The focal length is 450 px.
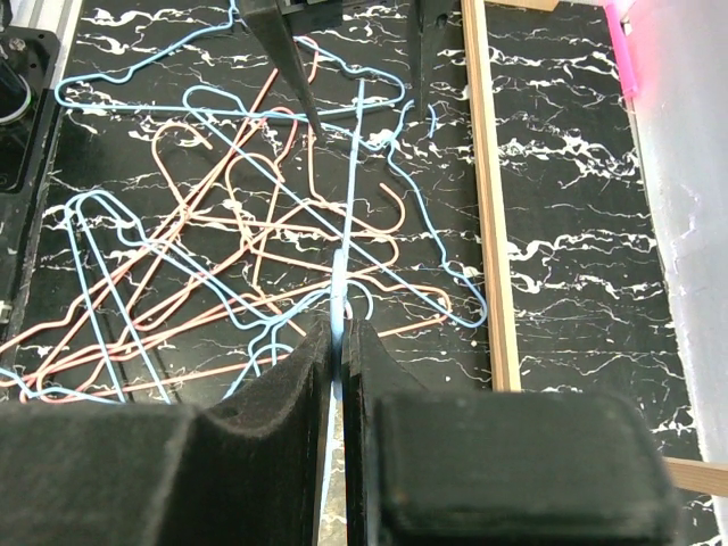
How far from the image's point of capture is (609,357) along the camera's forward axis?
503 millimetres

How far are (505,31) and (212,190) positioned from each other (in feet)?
1.504

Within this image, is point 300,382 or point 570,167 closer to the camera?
point 300,382

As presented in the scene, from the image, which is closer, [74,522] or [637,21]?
[74,522]

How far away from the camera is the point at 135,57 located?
0.513 m

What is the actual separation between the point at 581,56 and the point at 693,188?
0.242 metres

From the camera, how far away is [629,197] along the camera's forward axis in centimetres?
57.2

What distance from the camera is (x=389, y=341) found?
468 mm

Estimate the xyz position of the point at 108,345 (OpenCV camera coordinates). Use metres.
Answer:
(-0.237, 0.063, 0.410)

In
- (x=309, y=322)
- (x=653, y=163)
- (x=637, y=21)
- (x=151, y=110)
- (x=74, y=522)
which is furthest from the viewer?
(x=637, y=21)

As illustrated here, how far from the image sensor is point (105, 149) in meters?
0.475

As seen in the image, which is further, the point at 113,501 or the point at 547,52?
the point at 547,52

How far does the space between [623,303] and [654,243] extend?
98 mm

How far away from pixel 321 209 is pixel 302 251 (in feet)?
0.176

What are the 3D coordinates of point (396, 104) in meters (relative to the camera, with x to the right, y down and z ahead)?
(0.039, -0.214, 0.552)

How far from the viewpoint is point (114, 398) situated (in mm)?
410

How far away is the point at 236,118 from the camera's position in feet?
1.675

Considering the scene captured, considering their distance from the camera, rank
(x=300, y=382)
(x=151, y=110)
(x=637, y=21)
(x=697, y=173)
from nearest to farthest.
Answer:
(x=300, y=382), (x=151, y=110), (x=697, y=173), (x=637, y=21)

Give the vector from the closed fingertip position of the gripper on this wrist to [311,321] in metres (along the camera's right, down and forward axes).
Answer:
(-0.047, 0.028, 0.310)

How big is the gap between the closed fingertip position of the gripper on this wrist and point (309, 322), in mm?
315

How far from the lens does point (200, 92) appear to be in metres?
0.513

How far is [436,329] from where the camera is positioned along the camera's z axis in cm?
47.9

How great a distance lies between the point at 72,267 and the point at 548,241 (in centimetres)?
51.8

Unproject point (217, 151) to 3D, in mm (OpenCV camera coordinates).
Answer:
(-164, -139, 496)

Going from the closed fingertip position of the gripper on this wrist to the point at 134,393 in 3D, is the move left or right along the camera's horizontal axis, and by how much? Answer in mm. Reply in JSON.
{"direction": "left", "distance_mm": 206}

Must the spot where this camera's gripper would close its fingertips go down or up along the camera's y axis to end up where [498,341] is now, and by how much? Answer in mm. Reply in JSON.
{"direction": "down", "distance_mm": 50}

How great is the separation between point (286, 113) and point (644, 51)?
516 mm
